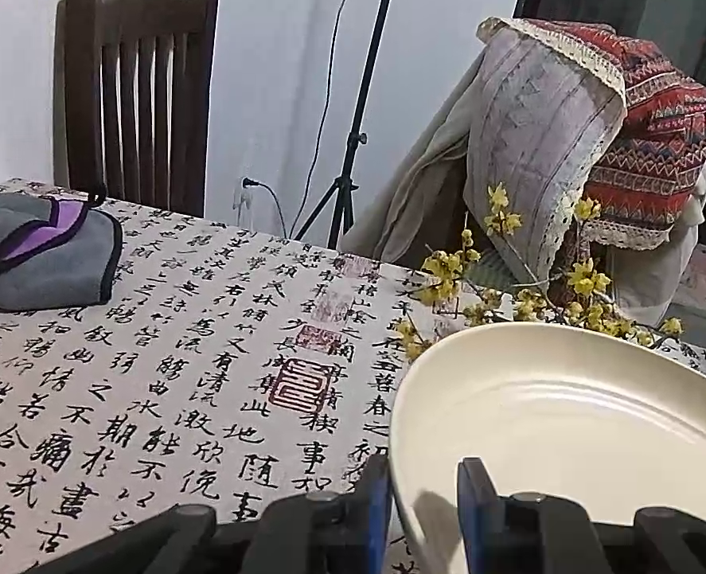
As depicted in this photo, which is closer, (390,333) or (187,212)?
(390,333)

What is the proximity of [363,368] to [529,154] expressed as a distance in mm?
612

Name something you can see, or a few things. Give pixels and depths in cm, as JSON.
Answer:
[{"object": "cream plate", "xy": [600, 431], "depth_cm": 21.7}, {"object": "grey cloth", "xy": [43, 256], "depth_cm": 46.2}, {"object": "tabletop", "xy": [130, 368], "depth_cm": 39.4}]

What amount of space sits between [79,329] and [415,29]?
4.765 ft

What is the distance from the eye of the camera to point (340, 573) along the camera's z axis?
0.095 metres

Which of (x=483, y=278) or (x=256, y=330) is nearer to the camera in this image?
(x=256, y=330)

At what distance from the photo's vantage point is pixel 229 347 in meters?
0.438

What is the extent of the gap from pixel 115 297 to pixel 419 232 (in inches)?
32.44

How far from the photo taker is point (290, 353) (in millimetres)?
446

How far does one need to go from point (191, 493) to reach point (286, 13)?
4.819 feet

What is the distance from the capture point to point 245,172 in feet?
5.186

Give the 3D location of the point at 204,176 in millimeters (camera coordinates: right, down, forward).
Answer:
(-290, -214, 1118)

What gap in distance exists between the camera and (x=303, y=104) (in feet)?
5.806

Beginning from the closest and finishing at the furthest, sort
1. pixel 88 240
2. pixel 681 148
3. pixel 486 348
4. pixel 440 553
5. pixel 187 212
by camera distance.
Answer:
pixel 440 553
pixel 486 348
pixel 88 240
pixel 681 148
pixel 187 212

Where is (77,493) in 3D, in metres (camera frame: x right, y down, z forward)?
(-0.154, 0.109, 0.288)

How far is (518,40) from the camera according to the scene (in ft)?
3.309

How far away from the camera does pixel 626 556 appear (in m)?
0.086

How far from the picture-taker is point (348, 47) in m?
1.615
